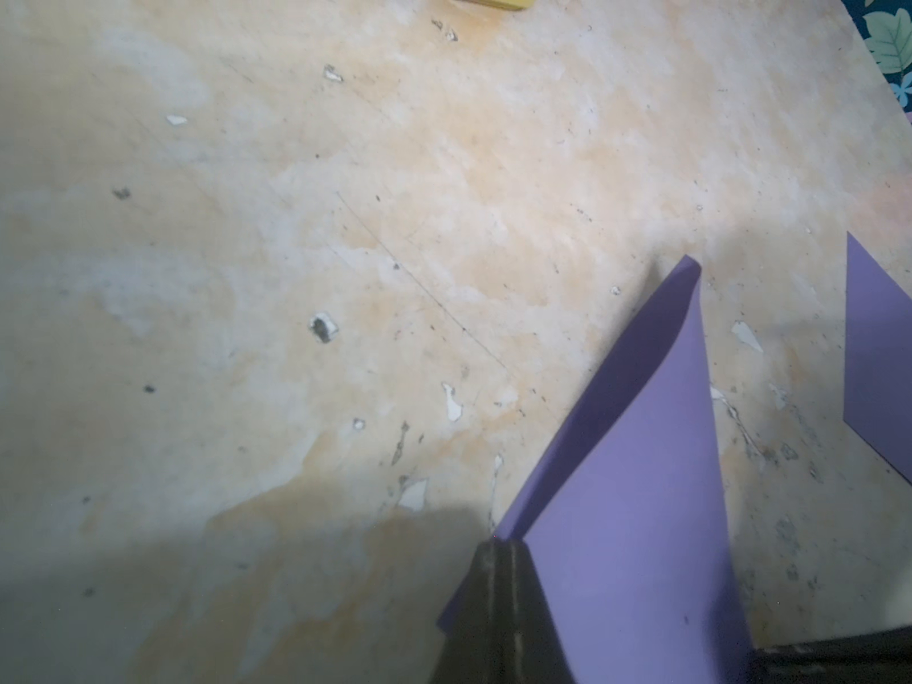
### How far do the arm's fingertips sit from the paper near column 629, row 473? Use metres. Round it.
0.04

